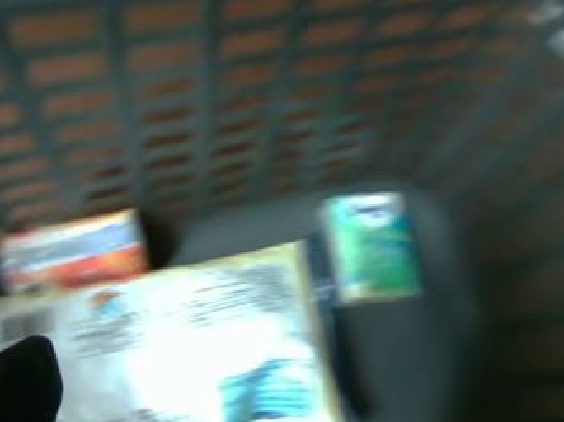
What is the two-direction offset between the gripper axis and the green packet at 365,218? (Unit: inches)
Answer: It's 1.5 in to the right and 4.7 in down in the gripper's frame.
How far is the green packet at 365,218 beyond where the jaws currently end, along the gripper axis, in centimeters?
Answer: Approximately 25.6 cm.
